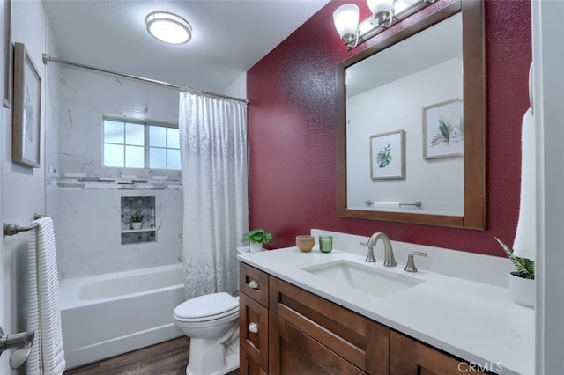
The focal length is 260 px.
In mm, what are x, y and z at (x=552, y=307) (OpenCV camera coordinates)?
(360, 161, 344)

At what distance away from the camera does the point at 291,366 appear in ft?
3.63

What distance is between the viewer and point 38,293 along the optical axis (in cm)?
98

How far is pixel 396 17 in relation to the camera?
1.28 m

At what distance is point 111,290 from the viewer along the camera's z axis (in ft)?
8.45

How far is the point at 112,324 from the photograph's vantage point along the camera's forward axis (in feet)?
6.67

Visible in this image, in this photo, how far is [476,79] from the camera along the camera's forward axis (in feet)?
3.33

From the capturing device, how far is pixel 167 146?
3.21 m

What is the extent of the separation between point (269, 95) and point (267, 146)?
0.45m

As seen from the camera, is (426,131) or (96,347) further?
(96,347)

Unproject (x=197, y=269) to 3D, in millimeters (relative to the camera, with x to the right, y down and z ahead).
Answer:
(-749, 733, 2291)

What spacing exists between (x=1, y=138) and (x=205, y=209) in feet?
5.65

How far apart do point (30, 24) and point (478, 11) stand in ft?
6.72

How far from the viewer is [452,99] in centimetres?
110

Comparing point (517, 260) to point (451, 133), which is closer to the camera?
point (517, 260)

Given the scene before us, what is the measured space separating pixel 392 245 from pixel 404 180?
1.08 ft

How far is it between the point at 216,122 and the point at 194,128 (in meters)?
0.21

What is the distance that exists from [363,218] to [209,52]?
1909 millimetres

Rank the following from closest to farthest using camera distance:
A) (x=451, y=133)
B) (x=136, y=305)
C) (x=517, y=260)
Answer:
(x=517, y=260)
(x=451, y=133)
(x=136, y=305)

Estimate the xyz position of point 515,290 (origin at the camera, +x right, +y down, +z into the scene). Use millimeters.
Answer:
(737, 326, 811)

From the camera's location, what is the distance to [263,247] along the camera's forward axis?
2.30m

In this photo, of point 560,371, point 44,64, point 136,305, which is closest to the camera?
point 560,371

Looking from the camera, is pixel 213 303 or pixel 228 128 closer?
pixel 213 303
